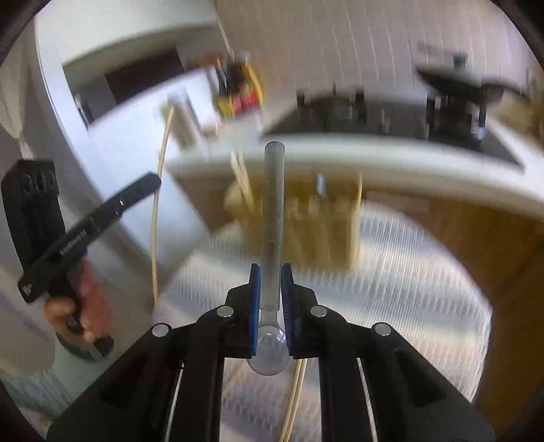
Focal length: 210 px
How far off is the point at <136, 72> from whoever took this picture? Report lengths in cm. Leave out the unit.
72
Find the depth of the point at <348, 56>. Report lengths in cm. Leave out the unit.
60
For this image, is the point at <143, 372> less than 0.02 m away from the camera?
no
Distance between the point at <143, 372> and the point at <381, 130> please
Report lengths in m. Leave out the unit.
0.52
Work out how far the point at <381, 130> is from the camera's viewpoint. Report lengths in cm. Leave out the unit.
40
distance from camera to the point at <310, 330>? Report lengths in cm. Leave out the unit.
7
